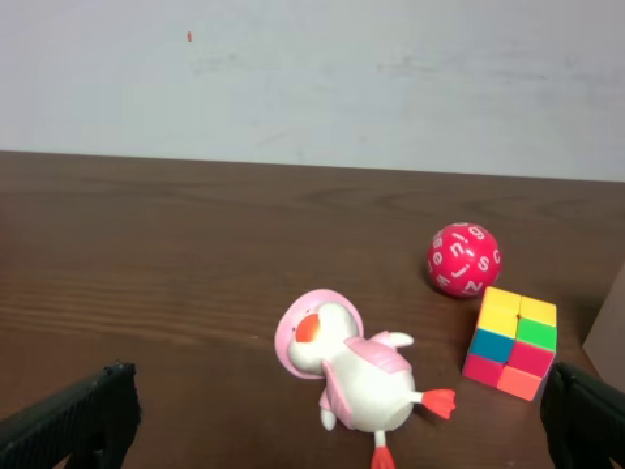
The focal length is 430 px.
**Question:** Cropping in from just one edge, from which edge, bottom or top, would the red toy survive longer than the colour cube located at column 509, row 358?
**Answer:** Bottom.

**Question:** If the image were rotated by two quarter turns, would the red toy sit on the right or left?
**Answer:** Left.

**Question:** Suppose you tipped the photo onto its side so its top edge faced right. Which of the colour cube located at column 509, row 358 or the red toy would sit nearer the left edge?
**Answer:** The colour cube.

